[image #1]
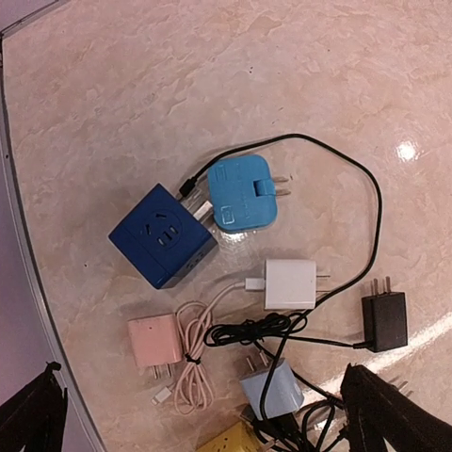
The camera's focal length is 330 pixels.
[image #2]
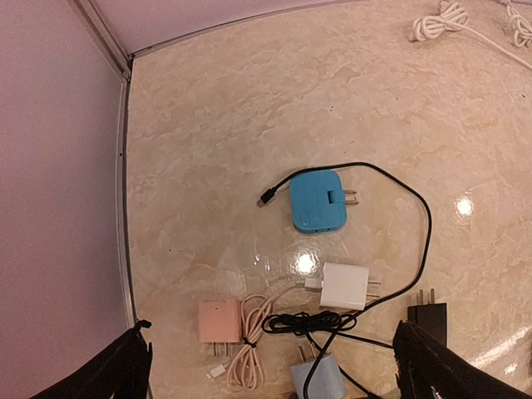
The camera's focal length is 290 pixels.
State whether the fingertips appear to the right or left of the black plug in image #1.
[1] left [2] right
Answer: 1
